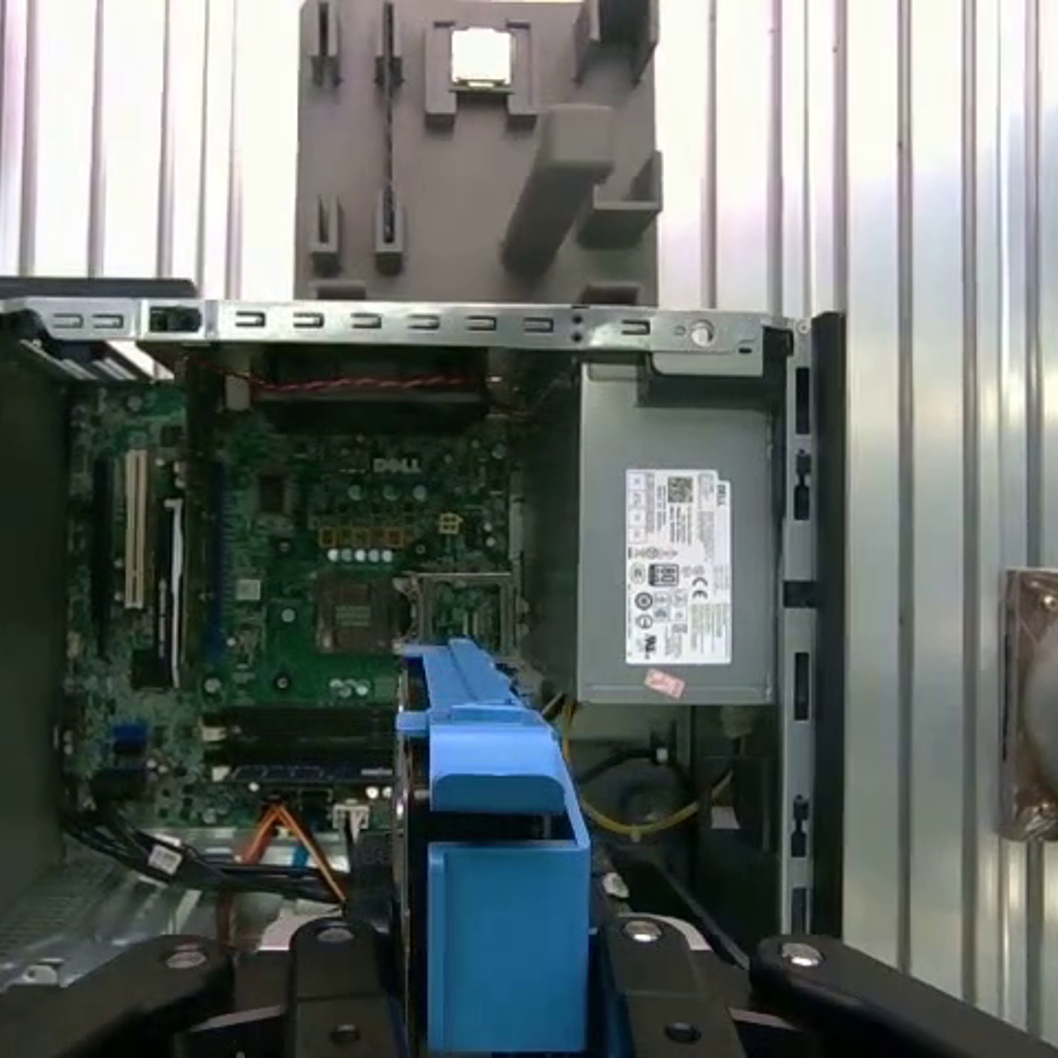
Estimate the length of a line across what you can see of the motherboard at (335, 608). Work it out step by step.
Actual size ≈ 24.7 cm
Edge pixels: (70, 602), (521, 613)
Size in the image = sqrt((521 - 70)^2 + (613 - 602)^2) = 451 px
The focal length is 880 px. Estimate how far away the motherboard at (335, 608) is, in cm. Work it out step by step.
Depth = focal length * actual size / size in the image = 880 * 24.7 / 451 = 48.2 cm
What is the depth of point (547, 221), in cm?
43.6
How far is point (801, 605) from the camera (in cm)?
34.1
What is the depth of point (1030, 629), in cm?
50.8
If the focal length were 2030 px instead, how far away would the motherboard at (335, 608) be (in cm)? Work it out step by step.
Depth = focal length * actual size / size in the image = 2030 * 24.7 / 451 = 111.2 cm
